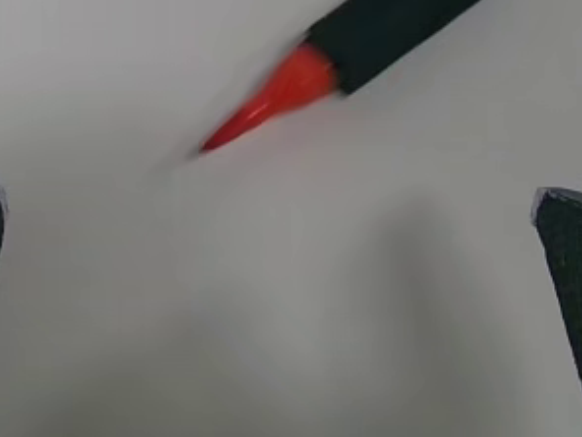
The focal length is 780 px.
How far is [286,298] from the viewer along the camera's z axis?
5.36 inches

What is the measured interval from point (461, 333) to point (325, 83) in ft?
0.18

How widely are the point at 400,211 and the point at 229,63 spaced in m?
0.05

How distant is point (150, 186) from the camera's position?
5.82 inches

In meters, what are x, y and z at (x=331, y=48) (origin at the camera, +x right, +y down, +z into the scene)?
(0.008, -0.034, 0.155)

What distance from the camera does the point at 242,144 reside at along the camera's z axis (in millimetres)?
153

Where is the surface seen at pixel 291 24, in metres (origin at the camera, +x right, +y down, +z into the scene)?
(0.000, -0.042, 0.165)

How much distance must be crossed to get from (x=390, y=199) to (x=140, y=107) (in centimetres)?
5.4

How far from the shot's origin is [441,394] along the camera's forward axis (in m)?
0.12

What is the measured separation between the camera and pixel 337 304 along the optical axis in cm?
13.5

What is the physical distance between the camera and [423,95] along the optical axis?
155 mm

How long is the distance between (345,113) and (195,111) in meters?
0.03

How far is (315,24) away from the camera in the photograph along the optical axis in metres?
0.16

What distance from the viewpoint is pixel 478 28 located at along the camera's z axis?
16.2cm

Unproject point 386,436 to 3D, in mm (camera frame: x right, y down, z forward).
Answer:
(14, 32, 121)

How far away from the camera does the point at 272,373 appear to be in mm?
128
